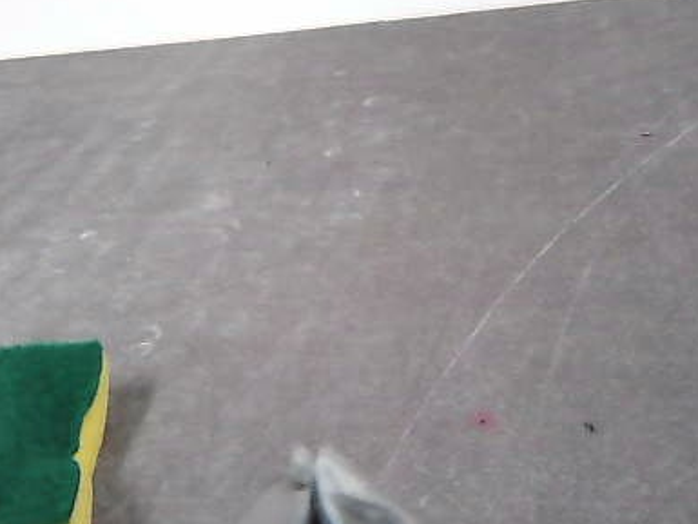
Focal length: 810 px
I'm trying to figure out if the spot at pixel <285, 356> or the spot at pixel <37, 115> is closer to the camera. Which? the spot at pixel <285, 356>
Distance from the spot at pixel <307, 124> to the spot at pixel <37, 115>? 239mm
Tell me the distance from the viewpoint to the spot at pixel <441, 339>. 345mm
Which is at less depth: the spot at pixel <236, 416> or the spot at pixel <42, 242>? the spot at pixel <236, 416>
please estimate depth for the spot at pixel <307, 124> 572mm
